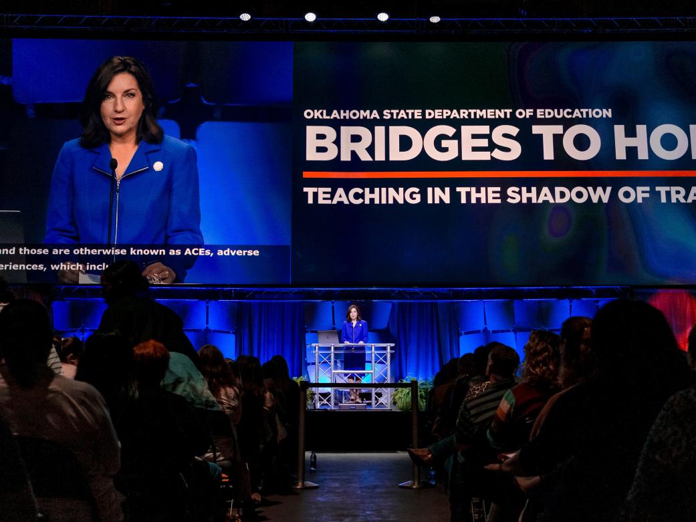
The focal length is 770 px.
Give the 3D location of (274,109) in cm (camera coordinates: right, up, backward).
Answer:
(-78, 160, -822)

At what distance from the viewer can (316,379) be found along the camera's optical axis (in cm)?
933

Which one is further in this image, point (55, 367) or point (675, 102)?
point (675, 102)

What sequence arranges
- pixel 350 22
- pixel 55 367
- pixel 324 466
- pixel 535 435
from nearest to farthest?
pixel 535 435
pixel 55 367
pixel 324 466
pixel 350 22

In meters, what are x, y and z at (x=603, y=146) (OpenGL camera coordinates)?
(2.68, 1.20, -8.11)

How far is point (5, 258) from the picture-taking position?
7.80 meters

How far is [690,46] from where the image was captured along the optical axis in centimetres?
825

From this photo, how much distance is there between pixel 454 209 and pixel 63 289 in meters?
4.50

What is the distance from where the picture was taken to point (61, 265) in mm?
7796

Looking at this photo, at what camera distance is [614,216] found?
7.95m

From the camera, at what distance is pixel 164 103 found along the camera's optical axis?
324 inches

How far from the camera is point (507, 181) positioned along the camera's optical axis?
803 cm

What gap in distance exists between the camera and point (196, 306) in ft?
32.5

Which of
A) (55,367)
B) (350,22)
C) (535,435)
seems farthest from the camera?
(350,22)

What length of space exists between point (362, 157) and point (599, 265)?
2676mm

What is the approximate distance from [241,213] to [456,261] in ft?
7.41

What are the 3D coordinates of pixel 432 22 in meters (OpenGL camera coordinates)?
(0.91, 2.56, -8.29)

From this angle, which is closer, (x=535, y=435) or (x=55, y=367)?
(x=535, y=435)

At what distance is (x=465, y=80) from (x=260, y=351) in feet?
15.3

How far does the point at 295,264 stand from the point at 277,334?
9.65 ft

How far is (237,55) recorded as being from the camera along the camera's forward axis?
8302 mm

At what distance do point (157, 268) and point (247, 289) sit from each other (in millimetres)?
2184
